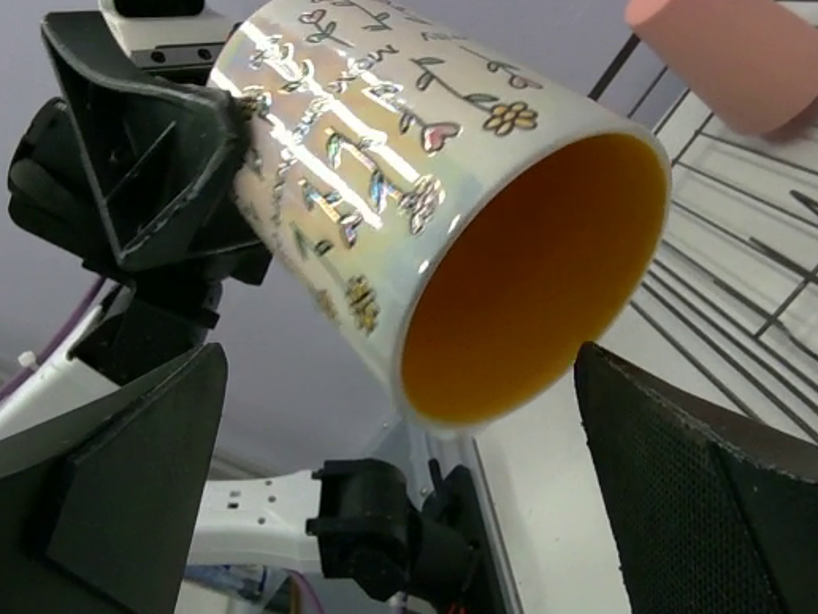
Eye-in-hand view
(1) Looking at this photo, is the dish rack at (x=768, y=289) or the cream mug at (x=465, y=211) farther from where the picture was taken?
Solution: the dish rack
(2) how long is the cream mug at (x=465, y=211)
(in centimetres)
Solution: 10.8 centimetres
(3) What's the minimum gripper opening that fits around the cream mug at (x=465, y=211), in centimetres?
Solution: 7.4 centimetres
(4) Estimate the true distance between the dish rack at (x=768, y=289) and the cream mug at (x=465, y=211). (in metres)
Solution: 0.373 metres
